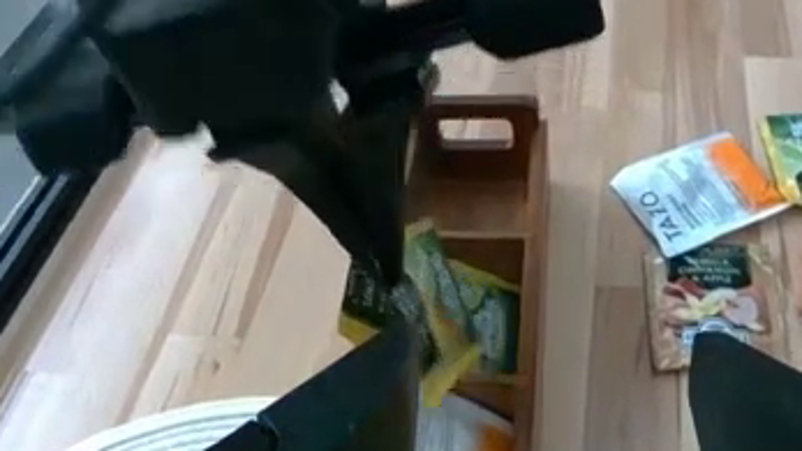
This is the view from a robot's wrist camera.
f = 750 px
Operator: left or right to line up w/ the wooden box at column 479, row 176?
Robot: Easy: left.
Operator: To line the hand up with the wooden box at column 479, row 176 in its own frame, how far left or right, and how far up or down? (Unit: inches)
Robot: Go 1.0 inches to the left and 2.4 inches down.
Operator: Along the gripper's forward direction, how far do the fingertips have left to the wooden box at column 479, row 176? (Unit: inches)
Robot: The wooden box at column 479, row 176: 12.9 inches.
